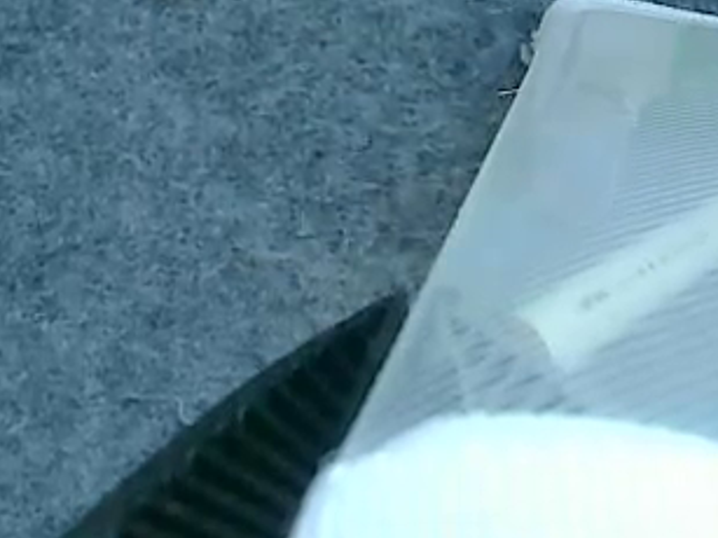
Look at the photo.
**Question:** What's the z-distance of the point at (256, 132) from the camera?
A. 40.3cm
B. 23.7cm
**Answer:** B

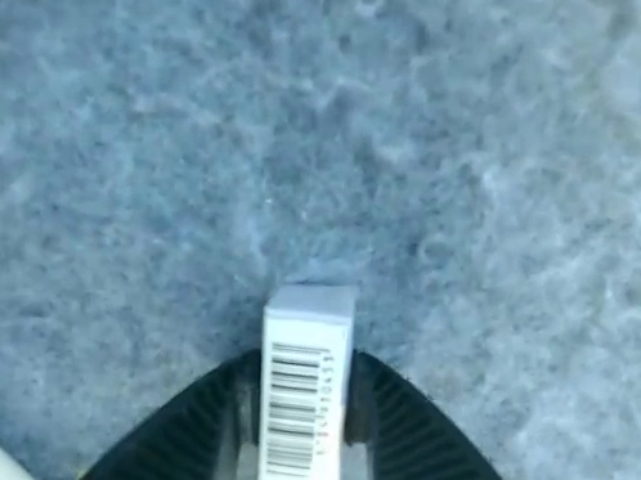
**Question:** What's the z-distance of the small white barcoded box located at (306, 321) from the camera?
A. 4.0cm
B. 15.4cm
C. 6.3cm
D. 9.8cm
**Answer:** D

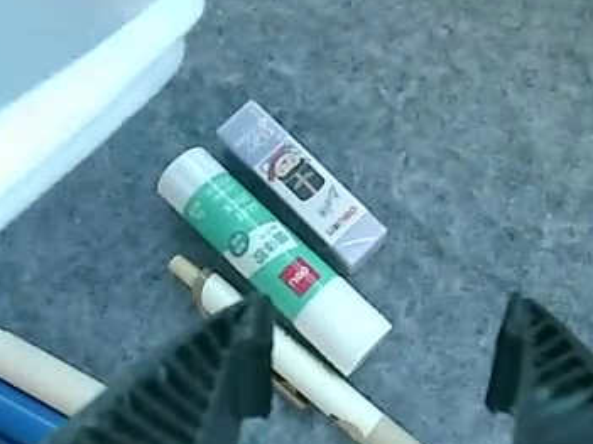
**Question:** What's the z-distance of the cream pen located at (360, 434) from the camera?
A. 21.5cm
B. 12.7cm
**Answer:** A

